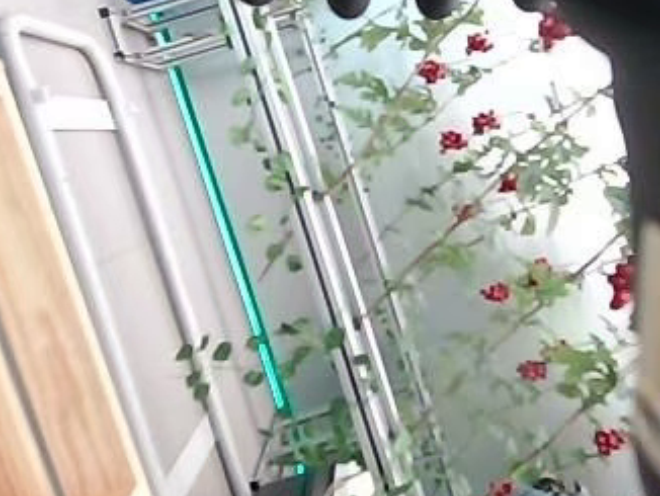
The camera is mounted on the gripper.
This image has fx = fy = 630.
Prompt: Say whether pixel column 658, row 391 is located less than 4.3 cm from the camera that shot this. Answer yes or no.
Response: No.

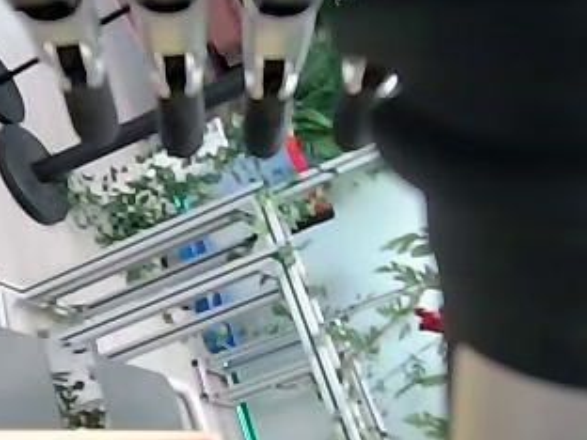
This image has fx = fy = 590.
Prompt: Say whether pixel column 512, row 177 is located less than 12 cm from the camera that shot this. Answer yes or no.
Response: Yes.

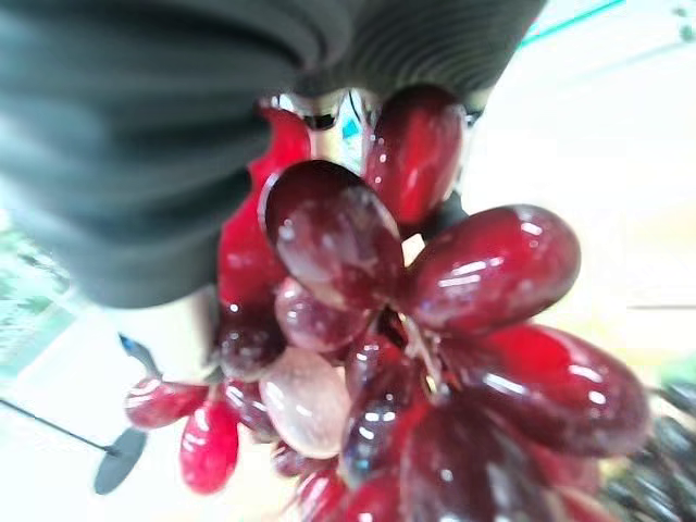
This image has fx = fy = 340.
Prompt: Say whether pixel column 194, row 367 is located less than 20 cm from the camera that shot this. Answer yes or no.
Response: Yes.

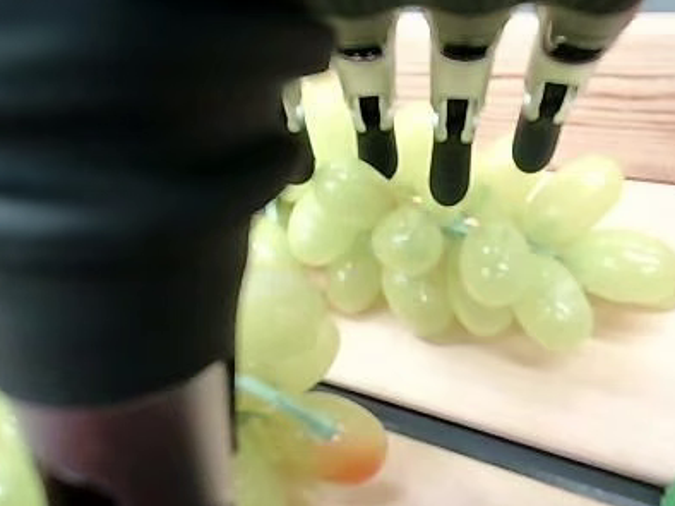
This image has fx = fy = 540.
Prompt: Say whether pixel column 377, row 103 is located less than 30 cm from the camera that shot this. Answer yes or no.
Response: Yes.

